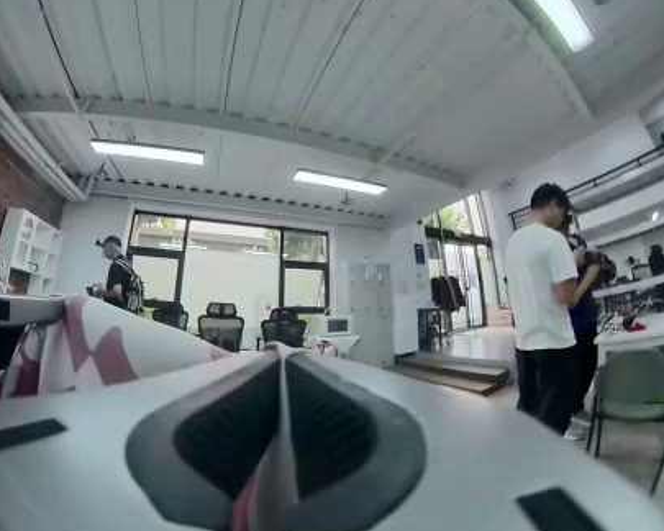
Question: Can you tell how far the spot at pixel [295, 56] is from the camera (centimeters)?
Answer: 145.2

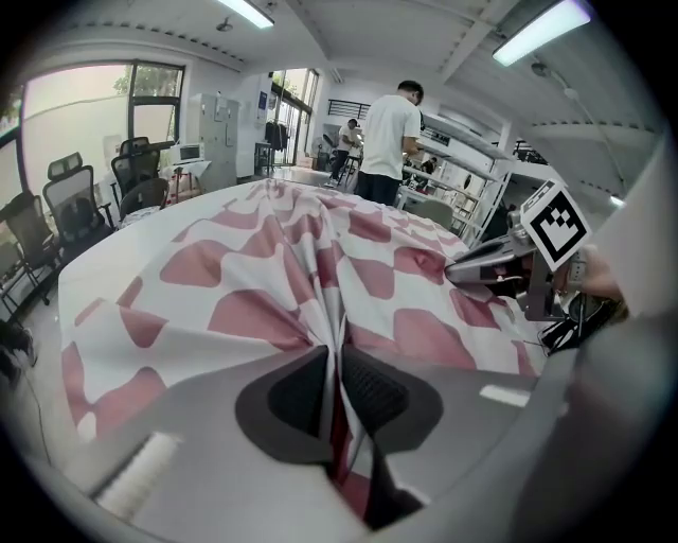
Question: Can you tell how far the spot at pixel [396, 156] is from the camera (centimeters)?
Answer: 97.0

